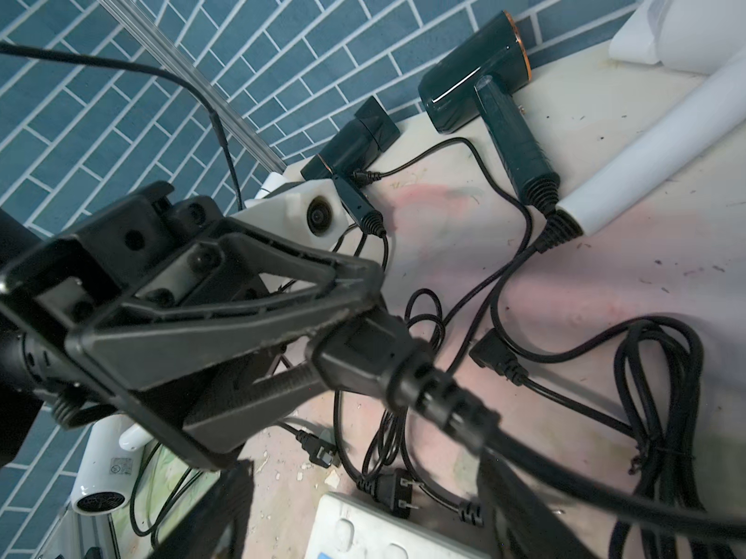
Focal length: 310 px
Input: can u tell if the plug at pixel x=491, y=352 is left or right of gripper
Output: right
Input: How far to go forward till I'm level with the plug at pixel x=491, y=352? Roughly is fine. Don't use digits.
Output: twelve centimetres
